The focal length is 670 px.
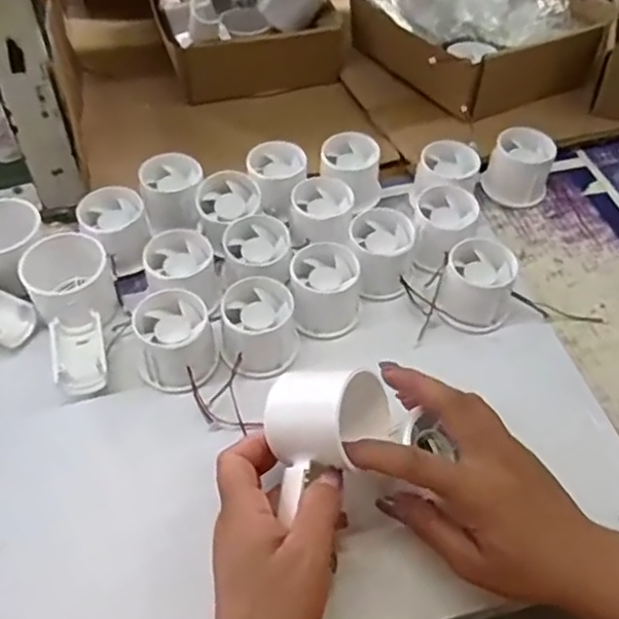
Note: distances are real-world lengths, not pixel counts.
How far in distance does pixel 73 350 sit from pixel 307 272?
0.588ft

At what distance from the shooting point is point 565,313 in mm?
532

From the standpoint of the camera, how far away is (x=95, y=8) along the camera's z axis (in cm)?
83.3

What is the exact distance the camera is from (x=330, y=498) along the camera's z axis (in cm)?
36.3

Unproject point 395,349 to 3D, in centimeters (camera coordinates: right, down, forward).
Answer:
(6.6, 3.0, 51.1)

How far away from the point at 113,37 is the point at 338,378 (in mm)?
600

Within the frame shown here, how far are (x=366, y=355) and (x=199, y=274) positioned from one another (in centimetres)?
13.9

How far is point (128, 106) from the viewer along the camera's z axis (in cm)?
68.9

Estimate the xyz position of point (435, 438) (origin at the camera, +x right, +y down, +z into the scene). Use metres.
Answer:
(0.076, 0.077, 0.403)

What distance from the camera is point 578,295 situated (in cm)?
54.2

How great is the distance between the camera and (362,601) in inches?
15.86

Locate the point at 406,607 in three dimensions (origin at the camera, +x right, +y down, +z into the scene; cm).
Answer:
(5.7, 17.5, 39.7)

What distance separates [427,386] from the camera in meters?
0.396

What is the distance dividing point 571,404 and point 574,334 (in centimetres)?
6.3

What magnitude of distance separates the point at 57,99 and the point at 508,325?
0.394 meters

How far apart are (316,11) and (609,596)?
62.8cm

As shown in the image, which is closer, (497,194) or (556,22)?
(497,194)

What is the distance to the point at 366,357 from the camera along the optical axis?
506 millimetres

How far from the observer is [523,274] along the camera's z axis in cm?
55.4
